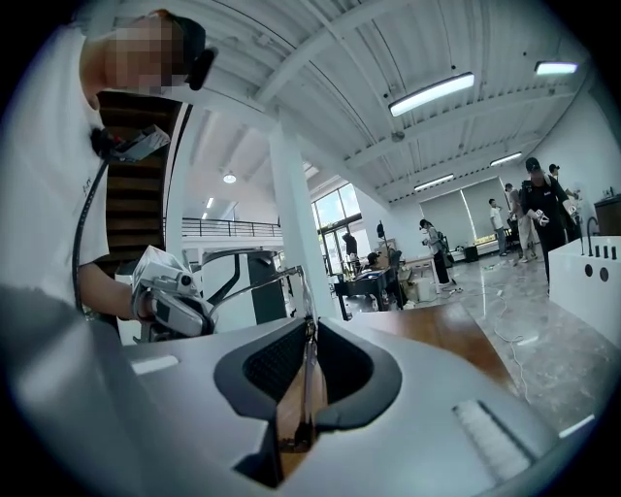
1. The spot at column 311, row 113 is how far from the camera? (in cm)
150.2 centimeters
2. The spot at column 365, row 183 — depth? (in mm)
3302 millimeters
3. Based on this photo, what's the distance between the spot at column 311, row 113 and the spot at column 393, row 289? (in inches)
108.9 inches
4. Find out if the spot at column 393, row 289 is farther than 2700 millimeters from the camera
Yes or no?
no
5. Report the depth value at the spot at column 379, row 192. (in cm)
401.0 centimeters
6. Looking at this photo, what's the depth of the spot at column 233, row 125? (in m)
3.249 meters
